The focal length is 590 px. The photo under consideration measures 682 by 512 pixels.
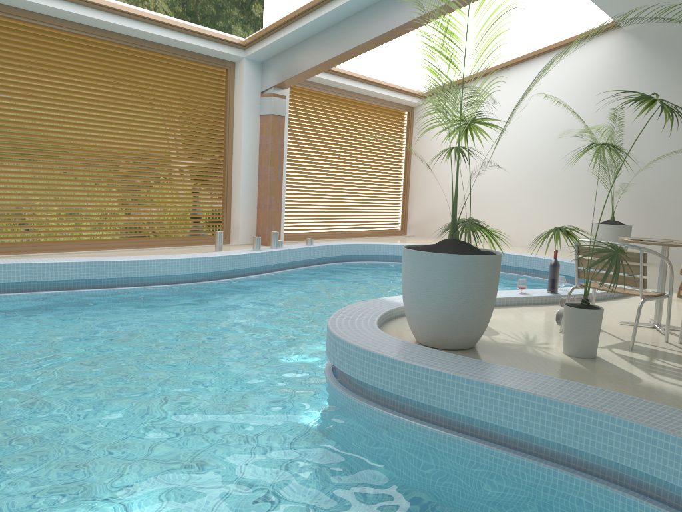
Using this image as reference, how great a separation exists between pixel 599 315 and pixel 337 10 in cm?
624

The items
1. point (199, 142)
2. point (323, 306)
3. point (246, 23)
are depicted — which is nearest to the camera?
point (323, 306)

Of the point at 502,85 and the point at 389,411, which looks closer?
the point at 389,411

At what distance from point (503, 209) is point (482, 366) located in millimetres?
9762

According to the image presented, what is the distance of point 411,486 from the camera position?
257 cm

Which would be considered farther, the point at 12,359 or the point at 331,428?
the point at 12,359

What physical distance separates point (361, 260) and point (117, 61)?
5.08 meters

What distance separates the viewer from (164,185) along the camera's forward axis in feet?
30.3

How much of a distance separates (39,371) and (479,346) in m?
2.92

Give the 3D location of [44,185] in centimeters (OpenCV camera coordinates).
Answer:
(-395, -94, 789)

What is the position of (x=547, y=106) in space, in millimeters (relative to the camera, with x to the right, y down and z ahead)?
(4128, -2985, 11791)

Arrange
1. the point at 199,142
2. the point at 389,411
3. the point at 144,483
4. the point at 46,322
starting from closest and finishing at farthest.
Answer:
the point at 144,483, the point at 389,411, the point at 46,322, the point at 199,142

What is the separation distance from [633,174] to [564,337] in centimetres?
821

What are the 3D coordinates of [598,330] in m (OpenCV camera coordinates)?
(1.66, 0.48, 3.82)

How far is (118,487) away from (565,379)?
2.40 m

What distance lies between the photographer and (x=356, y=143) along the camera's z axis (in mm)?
12706

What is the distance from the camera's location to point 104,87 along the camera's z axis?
8353 mm

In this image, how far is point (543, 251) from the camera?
11568 millimetres

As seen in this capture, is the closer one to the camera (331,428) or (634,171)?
(331,428)

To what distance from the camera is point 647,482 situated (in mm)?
2609

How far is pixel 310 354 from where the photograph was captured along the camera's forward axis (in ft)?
14.9

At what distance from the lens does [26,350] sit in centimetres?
429

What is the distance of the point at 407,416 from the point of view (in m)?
3.36
